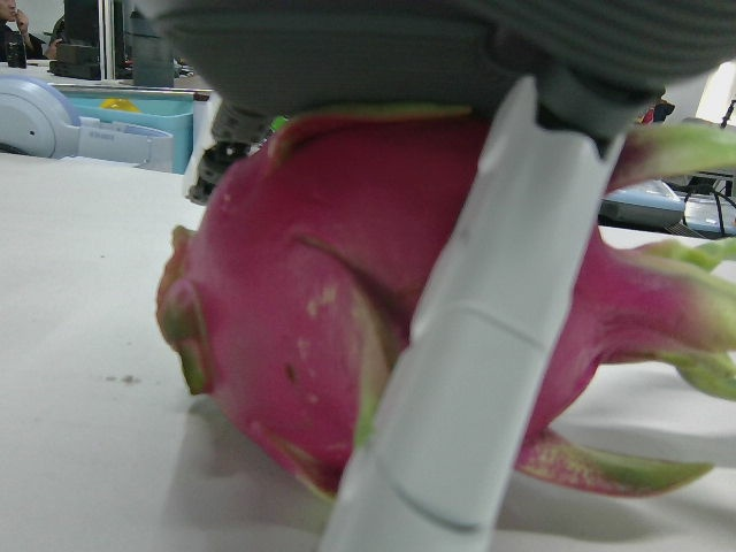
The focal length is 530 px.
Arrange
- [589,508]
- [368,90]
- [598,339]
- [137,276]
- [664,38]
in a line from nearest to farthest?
[664,38], [368,90], [598,339], [589,508], [137,276]

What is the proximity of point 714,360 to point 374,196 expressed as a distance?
0.087 meters

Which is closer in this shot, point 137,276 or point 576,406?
point 576,406

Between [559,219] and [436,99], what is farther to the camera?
[436,99]

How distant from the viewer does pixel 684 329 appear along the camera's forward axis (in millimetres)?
115

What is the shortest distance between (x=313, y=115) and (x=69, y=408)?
0.423ft

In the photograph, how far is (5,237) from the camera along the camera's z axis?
0.286 metres

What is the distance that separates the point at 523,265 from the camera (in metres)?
0.068

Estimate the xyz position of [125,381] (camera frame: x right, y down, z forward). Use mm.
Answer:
(-83, 37, 182)

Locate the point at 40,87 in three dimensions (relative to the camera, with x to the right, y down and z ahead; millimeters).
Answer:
(-287, -162, 463)

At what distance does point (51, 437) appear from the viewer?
15.2cm

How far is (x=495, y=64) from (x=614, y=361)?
0.260ft

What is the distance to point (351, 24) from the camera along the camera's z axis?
0.076 metres

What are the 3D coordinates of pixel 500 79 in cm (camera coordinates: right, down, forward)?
(2.0, -3.0, 8.3)

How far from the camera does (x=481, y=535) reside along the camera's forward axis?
0.209 ft

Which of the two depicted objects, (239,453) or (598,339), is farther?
(239,453)

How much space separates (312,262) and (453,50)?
46 mm

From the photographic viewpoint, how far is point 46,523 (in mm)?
126

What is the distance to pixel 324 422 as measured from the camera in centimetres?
11.5

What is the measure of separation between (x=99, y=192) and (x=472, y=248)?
0.383 m

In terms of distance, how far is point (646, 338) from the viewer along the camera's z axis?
0.117 m

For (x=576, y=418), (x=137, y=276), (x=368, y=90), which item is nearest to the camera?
(x=368, y=90)

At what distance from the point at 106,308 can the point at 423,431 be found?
0.660 ft
